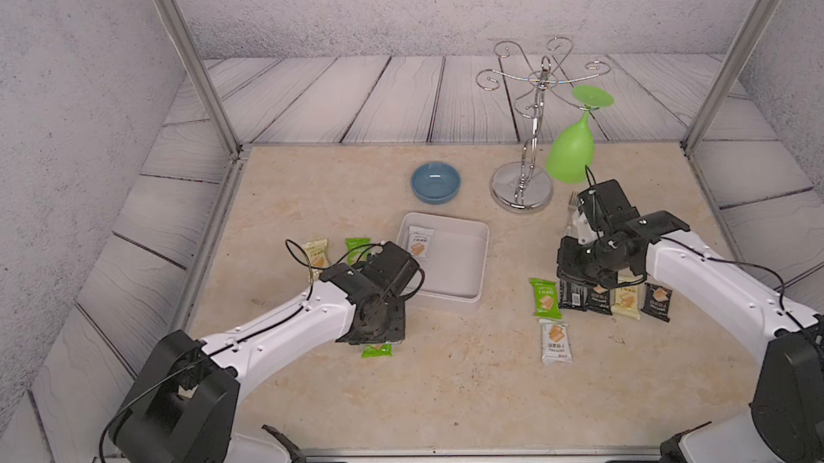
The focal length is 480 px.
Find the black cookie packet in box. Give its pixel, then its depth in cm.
(656, 299), 94.2 cm
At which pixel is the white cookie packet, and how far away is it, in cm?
(556, 346), 88.2 cm
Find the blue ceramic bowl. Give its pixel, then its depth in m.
(434, 183), 1.142 m
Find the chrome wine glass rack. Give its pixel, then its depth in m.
(523, 187), 1.126 m
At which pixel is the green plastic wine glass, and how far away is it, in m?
(570, 151), 0.898 m
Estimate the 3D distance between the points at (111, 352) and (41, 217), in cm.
27.8
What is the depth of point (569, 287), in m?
0.96
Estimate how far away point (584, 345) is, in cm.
90.2
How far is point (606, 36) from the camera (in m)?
1.05
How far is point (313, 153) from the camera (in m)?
1.23
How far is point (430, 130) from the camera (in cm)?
124.6
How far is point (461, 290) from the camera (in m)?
0.94
